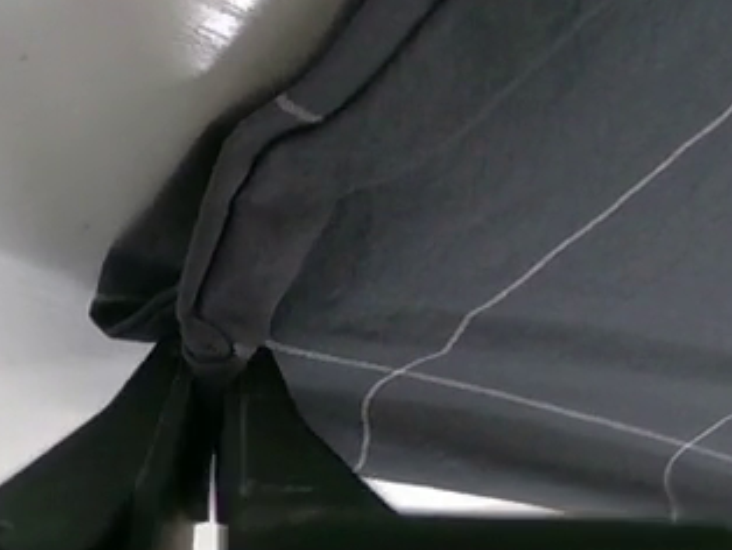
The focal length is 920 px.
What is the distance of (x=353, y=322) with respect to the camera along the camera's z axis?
0.15 metres

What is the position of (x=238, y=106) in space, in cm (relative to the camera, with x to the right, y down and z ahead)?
(-1.6, -2.2, 11.6)

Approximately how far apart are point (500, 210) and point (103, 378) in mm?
73

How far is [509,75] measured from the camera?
0.412 ft

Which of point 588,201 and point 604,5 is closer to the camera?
point 604,5

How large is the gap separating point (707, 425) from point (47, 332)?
16.1 centimetres

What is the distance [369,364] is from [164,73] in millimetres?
74

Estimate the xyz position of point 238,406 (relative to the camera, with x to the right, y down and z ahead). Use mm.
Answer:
(-15, 16, 110)

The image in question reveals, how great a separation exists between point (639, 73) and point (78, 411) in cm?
11.0

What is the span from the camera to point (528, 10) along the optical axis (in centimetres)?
11.8

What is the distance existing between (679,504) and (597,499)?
1.44 inches

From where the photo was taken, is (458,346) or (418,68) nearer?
(418,68)

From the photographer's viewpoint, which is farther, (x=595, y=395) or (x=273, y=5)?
(x=595, y=395)

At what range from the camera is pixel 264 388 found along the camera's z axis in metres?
0.12

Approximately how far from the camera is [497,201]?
0.14m

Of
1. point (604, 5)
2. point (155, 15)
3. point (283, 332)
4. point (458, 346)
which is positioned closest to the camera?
point (155, 15)

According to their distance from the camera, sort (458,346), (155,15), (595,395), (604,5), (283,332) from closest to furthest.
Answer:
(155,15) < (604,5) < (283,332) < (458,346) < (595,395)

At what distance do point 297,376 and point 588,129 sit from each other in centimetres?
6.3

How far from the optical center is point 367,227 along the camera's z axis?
5.46 inches

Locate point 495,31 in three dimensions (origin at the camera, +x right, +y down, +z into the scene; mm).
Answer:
(16, -31, 119)

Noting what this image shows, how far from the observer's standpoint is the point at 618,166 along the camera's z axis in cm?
14.9

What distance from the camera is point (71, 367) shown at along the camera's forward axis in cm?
15.2

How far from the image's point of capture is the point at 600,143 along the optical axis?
0.14 m
